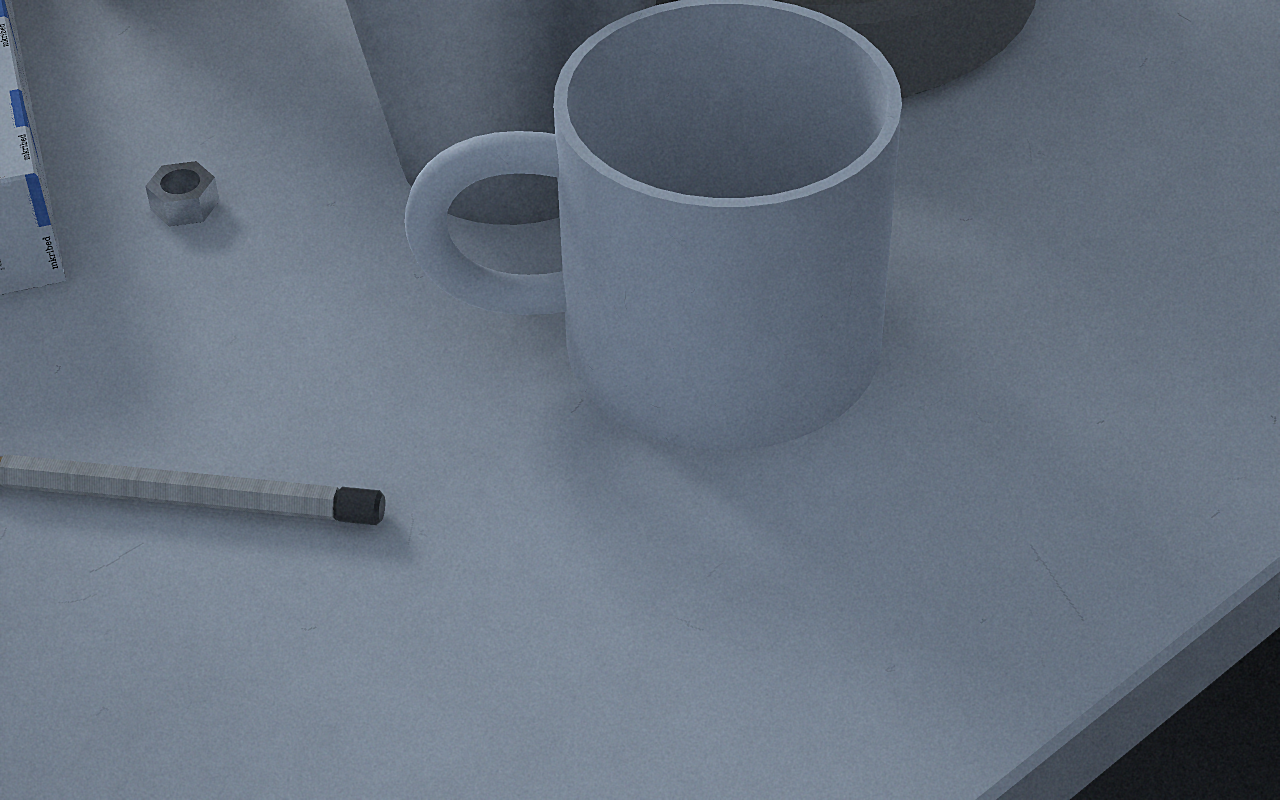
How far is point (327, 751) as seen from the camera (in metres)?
0.462

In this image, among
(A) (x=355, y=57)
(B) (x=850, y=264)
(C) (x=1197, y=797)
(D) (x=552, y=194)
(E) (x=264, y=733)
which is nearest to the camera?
(E) (x=264, y=733)

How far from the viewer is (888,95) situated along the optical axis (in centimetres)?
49.8

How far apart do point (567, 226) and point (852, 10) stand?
13.1 cm

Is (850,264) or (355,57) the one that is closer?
(850,264)

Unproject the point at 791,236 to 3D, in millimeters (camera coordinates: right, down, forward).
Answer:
(33, -36, 479)

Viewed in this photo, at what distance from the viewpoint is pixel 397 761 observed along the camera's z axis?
46.0 centimetres

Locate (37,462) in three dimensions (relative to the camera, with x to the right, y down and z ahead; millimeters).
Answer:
(-141, 15, 513)

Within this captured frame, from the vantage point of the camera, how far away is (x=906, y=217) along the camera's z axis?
58.4 centimetres

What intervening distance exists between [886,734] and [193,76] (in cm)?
29.8

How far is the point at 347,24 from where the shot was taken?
0.651 meters

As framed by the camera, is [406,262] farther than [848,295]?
Yes

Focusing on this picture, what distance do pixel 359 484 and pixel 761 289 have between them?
0.353 ft

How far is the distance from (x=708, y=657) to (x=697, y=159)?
14.1 centimetres

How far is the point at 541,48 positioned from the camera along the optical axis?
0.533m

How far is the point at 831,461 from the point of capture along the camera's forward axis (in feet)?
1.707

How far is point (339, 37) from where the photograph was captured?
2.121 feet
